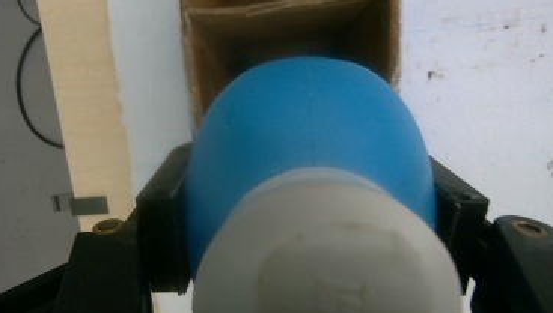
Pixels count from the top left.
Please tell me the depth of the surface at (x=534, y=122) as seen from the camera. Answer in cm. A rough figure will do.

31

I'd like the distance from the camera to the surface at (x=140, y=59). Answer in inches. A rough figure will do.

13

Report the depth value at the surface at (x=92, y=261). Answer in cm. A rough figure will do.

6

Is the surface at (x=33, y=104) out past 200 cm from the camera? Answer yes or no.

No.

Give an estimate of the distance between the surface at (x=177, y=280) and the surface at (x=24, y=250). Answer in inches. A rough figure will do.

53

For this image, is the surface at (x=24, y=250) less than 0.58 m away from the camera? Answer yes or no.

No.

